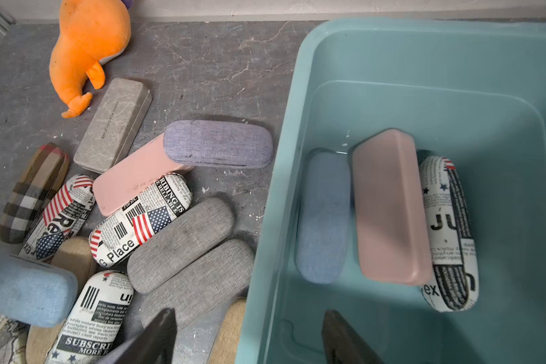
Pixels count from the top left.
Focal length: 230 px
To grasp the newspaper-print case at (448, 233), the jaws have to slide right.
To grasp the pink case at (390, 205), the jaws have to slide right.
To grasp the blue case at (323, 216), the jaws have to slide right.
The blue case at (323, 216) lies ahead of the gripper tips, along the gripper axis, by 17.4 cm.
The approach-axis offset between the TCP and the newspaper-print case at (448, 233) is 12.6 cm.
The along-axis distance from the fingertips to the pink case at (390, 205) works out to 14.9 cm.
